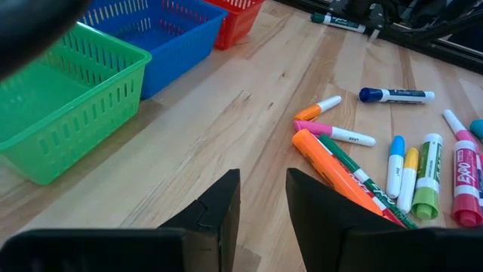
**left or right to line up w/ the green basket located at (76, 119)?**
I'm going with left.

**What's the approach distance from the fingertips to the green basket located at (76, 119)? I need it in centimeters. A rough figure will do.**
Around 4 cm to go.

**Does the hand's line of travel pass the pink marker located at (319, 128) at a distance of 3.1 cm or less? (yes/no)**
No.

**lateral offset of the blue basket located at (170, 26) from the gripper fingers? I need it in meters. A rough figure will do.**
0.11 m to the left.

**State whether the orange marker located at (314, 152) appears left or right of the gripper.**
Right, as far as I can tell.

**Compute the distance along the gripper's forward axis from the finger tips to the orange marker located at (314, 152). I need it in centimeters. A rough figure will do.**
10 cm more.

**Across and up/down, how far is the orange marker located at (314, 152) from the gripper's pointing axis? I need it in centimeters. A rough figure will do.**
Go 5 cm to the right and 3 cm down.

